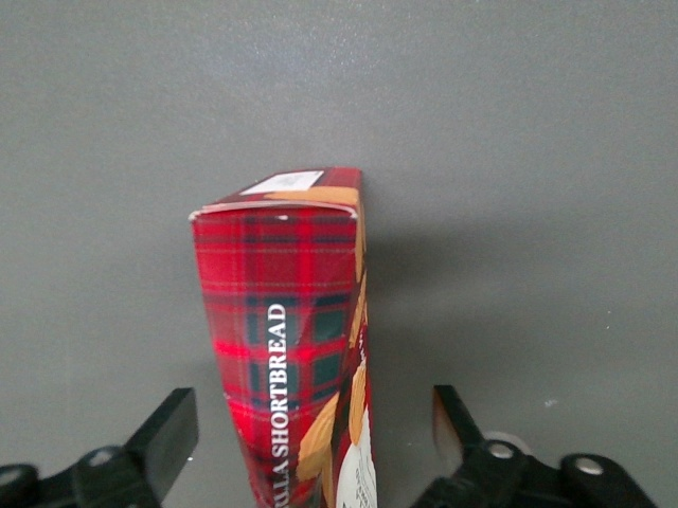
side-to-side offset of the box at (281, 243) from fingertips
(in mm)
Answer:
Left by 3 mm
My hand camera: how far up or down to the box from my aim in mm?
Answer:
Up by 66 mm
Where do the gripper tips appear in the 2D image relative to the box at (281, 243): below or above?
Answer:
Below
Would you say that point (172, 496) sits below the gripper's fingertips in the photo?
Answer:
Yes
